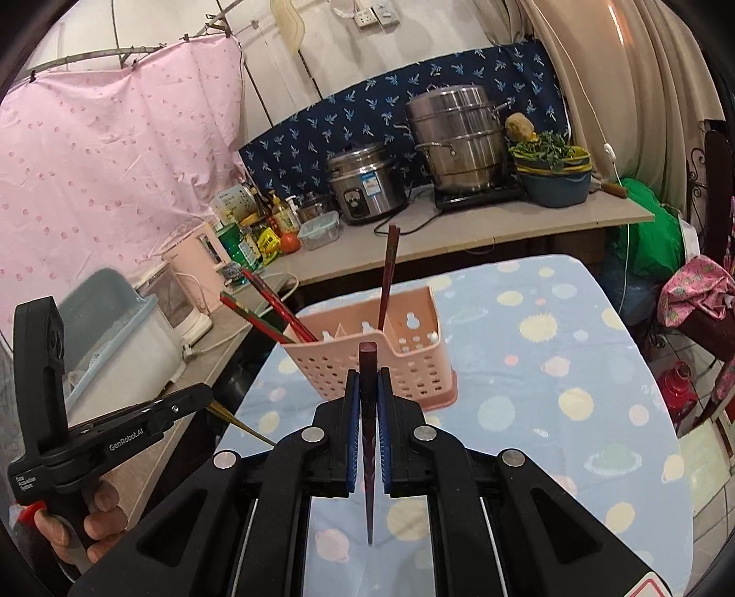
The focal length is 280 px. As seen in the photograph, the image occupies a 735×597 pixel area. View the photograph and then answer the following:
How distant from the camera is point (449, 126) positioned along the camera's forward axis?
0.65 m

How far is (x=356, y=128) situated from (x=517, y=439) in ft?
3.86

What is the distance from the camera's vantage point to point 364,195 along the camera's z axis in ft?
2.94

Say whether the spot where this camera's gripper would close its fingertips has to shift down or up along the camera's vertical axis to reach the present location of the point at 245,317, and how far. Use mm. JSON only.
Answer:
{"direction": "up", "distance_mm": 27}

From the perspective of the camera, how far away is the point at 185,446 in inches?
26.31

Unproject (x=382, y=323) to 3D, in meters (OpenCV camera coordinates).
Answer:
(0.015, 0.017, 0.328)

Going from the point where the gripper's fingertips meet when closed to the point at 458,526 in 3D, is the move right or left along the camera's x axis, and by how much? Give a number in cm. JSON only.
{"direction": "right", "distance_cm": 1.7}

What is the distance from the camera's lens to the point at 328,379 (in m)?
0.35

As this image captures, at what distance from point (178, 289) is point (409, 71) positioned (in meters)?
1.16

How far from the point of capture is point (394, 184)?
925 mm

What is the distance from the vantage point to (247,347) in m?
0.78

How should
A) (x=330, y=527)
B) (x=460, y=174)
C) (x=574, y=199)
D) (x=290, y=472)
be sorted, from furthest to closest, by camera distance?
1. (x=460, y=174)
2. (x=574, y=199)
3. (x=330, y=527)
4. (x=290, y=472)

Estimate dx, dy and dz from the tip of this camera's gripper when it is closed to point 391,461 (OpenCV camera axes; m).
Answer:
(0.005, 0.005, -0.060)

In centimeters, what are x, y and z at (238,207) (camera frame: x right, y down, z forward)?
(-59.8, -45.9, 114.2)

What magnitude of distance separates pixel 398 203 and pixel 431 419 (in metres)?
0.80

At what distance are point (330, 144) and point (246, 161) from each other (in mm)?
449

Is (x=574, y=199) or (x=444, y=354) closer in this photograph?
(x=444, y=354)

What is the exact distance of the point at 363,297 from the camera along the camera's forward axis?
65.5 cm

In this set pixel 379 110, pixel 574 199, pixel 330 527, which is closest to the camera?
pixel 330 527

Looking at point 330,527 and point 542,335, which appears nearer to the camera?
point 330,527

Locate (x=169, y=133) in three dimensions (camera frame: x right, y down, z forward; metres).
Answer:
(-0.801, -0.701, 0.765)

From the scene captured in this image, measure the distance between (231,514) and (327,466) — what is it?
3.0 cm

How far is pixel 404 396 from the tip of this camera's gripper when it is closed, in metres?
0.23

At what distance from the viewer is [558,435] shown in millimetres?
242

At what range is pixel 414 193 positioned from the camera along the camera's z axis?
1.13 m

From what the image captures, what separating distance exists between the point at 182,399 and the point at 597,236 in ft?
3.11
